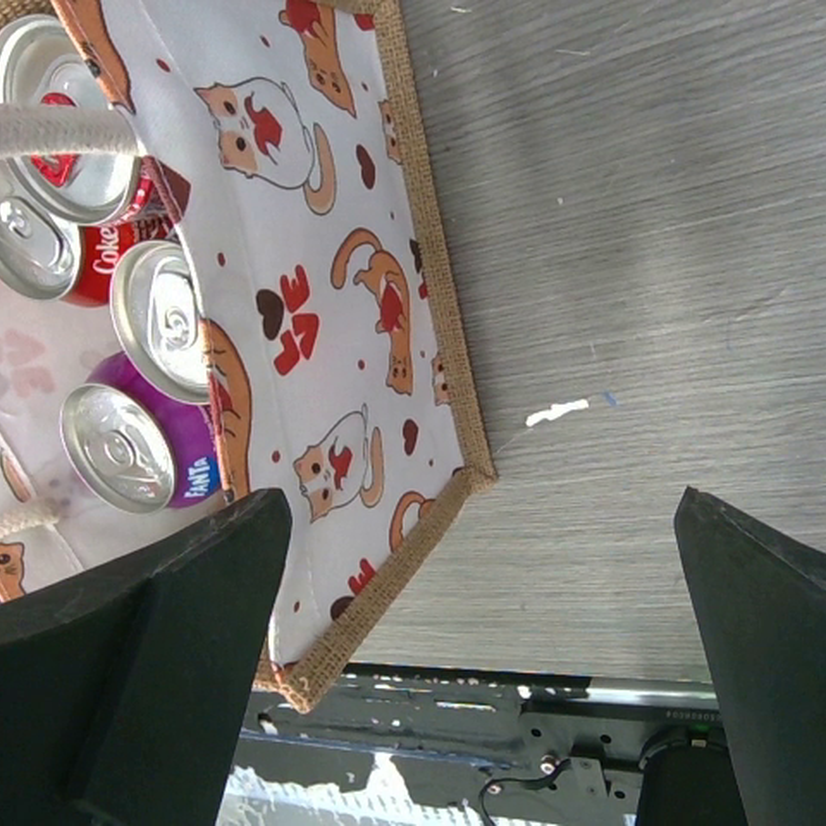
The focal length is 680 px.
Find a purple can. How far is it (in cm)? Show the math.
Position in the image: (141, 446)
Edges: (69, 398), (214, 491)
Apparent size = √((214 − 69)² + (491 − 398)²) = 172 px
Actual size ≈ 6.2 cm
Depth = focal length × actual size ÷ apparent size = 680 × 6.2 ÷ 172 = 24.5 cm
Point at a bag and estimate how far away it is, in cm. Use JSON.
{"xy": [271, 112], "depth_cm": 19.7}
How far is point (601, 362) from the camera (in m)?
0.29
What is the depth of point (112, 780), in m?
0.08
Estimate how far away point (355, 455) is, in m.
0.23
